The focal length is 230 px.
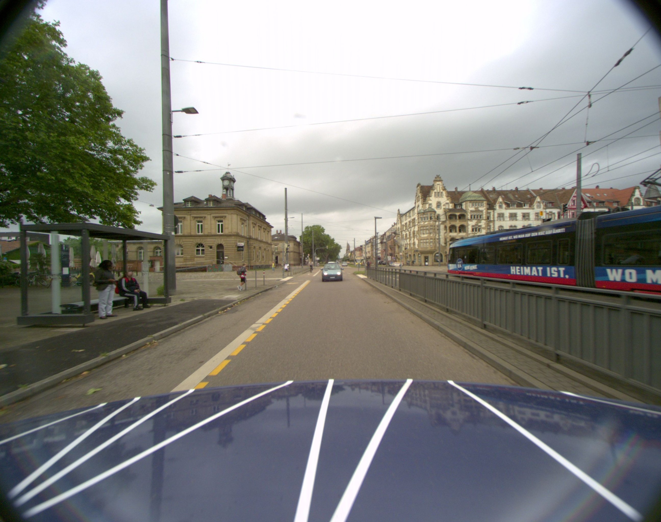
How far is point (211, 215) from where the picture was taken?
3726 centimetres

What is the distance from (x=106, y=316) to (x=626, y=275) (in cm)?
1702

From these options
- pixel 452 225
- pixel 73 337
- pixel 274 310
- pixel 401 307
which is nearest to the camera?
pixel 73 337

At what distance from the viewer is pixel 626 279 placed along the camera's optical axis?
331 inches

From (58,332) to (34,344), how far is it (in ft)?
3.08

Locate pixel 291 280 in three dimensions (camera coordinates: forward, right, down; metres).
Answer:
(22.06, -3.81, 1.57)

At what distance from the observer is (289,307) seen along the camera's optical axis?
874cm

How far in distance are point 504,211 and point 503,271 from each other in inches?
2529

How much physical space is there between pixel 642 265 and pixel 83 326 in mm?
16824

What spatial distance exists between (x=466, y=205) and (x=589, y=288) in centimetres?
6203

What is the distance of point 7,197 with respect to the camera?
1972cm

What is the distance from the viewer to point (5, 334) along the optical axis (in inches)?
212

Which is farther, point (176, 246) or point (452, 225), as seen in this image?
point (452, 225)

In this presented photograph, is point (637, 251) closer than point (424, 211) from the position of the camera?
Yes

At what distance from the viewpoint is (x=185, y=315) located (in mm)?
7381

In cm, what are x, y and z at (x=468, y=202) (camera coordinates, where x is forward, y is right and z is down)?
(6295, 3712, -1659)

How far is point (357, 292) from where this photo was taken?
12.2 meters

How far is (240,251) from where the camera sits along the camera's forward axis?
38.3 meters

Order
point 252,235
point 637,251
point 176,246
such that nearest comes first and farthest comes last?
point 637,251 < point 176,246 < point 252,235

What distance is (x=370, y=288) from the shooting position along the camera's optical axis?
1424 cm

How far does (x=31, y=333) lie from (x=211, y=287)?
1037 cm

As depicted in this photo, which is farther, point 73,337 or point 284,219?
point 284,219

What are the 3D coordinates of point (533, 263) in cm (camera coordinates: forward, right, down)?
(1242, 1078, -1)
